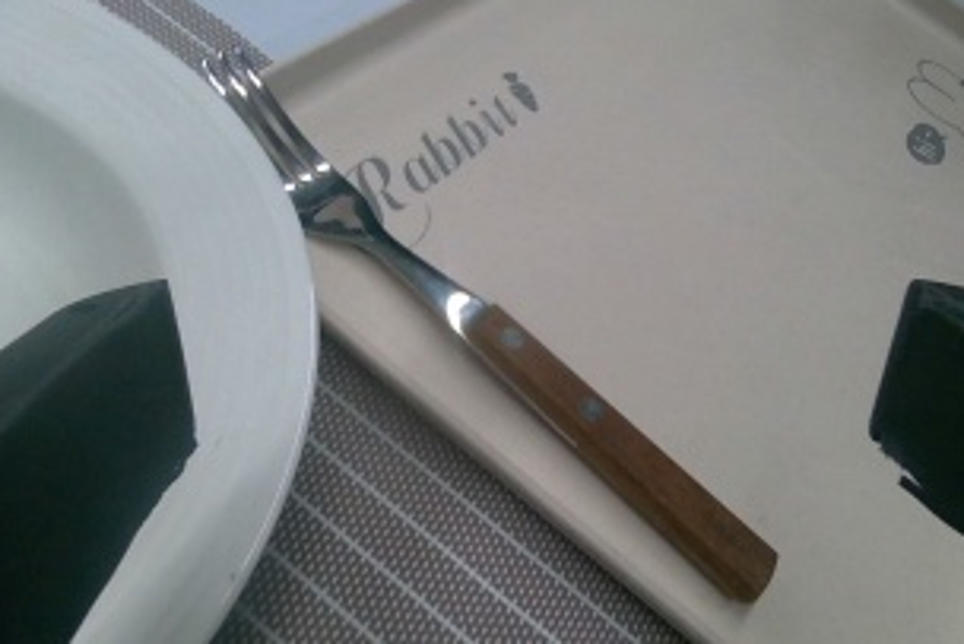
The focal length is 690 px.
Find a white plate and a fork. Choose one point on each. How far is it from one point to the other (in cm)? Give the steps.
White plate: at (42, 172), depth ≈ 16.3 cm
Fork: at (664, 493), depth ≈ 17.0 cm
Difference across the image ≈ 16.9 cm
Depth difference = 17.0 − 16.3 = 0.7 cm
Total distance = √(difference across the image² + depth difference²) = √(16.9² + 0.7²) = 16.9 cm
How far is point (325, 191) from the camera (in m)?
0.199
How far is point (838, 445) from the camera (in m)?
0.206
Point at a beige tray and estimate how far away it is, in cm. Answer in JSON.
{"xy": [699, 214], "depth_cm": 23.9}
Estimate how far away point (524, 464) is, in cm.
17.5
